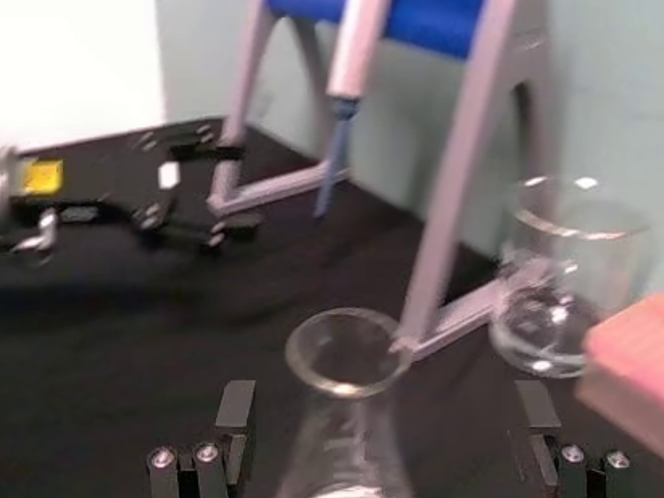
### checking depth order, the spot at (x=290, y=266) or the spot at (x=345, y=74) nearer the camera?
the spot at (x=345, y=74)

### Distance between the spot at (x=453, y=137) and the spot at (x=345, y=74) please
approximately 10.1 cm

### Which is further off, the spot at (x=553, y=190) or the spot at (x=479, y=240)?
the spot at (x=479, y=240)

### Out of the spot at (x=160, y=0) and the spot at (x=234, y=274), which is closer in?
the spot at (x=234, y=274)

### distance the spot at (x=290, y=266) and the spot at (x=234, y=274)
approximately 5.0 cm

### Find the depth of the spot at (x=453, y=137).
approximately 41.1 cm

### Taking depth into account, what's the distance between the spot at (x=553, y=190) and the spot at (x=160, y=0)?
approximately 82.3 cm

